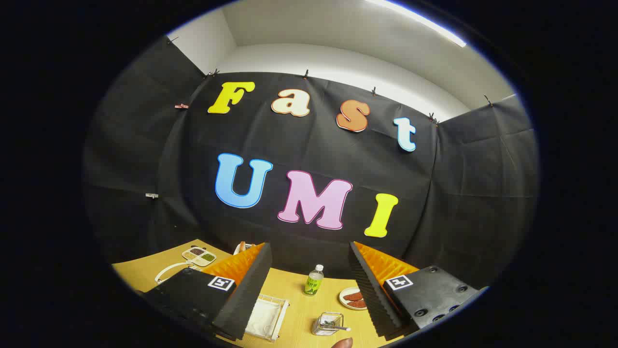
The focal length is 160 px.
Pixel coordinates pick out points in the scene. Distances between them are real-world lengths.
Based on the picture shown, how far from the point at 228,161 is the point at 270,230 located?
1.633ft

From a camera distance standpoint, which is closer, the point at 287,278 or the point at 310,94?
the point at 287,278

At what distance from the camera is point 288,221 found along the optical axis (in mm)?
809

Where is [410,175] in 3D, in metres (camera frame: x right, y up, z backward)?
(0.631, 0.038, -0.894)

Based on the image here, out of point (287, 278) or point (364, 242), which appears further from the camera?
point (364, 242)

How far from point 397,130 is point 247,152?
94.9 cm

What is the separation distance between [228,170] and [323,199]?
1.824 ft

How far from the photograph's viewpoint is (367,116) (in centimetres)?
88.3

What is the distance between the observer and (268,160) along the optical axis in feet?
2.687

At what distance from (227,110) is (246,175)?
523 mm

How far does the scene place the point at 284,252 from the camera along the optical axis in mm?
794

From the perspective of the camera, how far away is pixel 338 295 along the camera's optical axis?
554 millimetres

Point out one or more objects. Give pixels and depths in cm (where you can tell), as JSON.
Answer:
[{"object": "dish rack", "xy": [267, 316]}, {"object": "basket", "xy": [328, 324]}, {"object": "table", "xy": [294, 290], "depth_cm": 55.7}]

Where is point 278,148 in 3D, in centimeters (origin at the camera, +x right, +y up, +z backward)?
(-18.9, 19.7, -82.7)

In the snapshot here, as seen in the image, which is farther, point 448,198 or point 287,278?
point 448,198

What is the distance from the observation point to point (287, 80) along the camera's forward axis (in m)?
0.862

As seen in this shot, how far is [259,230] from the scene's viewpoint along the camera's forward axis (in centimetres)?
79.1

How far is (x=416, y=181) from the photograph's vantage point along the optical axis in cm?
89.7
